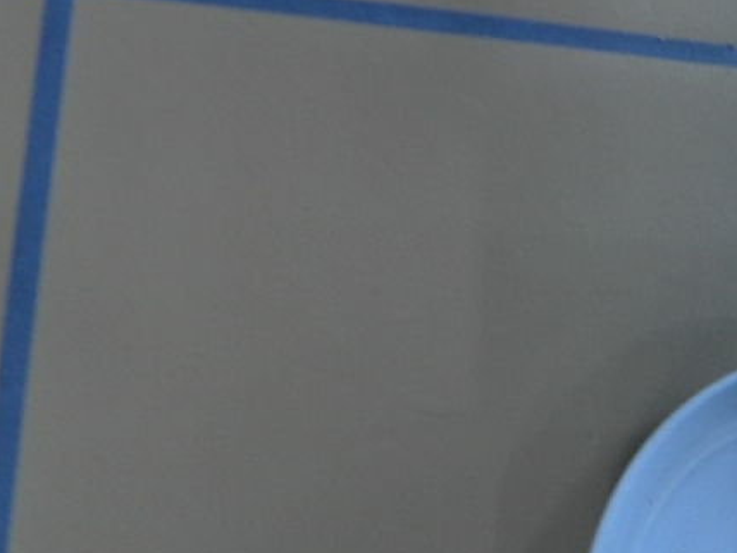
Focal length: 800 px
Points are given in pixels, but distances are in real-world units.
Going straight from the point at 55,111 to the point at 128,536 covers 14.8cm.
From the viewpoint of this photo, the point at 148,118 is 28.7cm away.
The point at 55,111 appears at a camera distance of 28.2cm.
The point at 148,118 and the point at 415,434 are 14.8cm apart.
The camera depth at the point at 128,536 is 27.0cm.
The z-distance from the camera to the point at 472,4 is 31.2cm.
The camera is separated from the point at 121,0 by 29.0cm.
